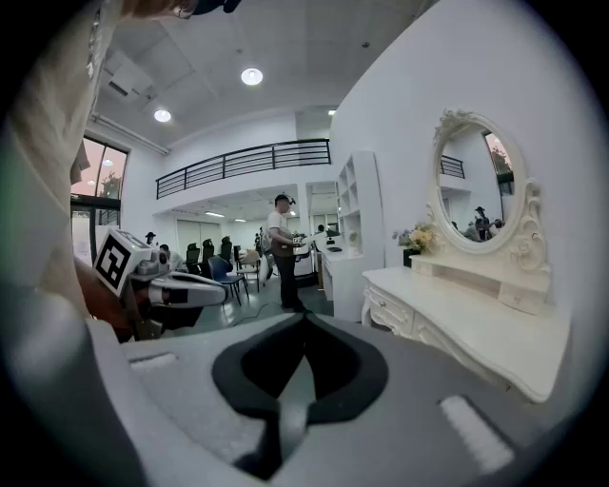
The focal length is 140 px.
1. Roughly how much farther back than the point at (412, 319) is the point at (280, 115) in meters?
about 3.19 m
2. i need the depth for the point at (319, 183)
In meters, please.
about 3.76 m
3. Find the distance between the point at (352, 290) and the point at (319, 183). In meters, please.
about 3.15 m
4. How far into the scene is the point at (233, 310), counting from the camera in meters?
about 2.02 m
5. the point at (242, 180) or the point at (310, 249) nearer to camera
the point at (310, 249)
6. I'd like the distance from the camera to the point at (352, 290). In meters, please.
about 1.53 m
